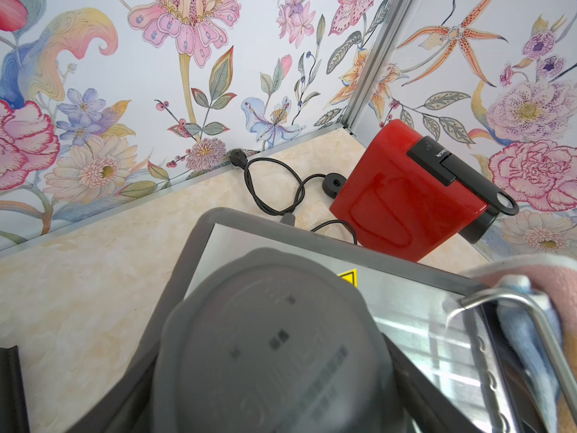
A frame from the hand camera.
From the surface at [560, 382] to the surface at [47, 59] it is 18.8 in.
The surface at [313, 248] is at a depth of 5.7 in.
Judging by eye, the surface at [410, 380] is 3.0 in from the camera.
